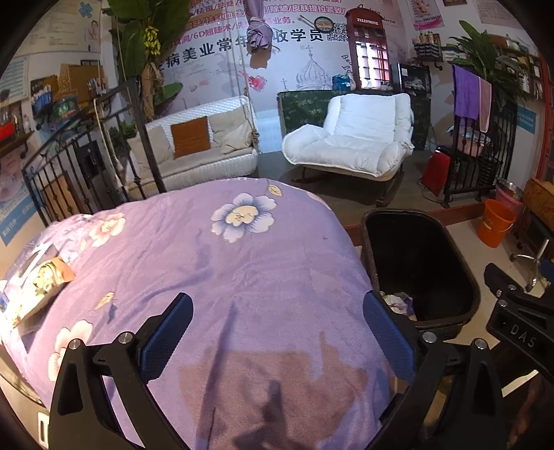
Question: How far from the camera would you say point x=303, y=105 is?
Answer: 1.93 m

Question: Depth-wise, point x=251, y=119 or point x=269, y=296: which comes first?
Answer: Point x=269, y=296

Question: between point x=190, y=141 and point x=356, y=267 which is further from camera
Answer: Point x=190, y=141

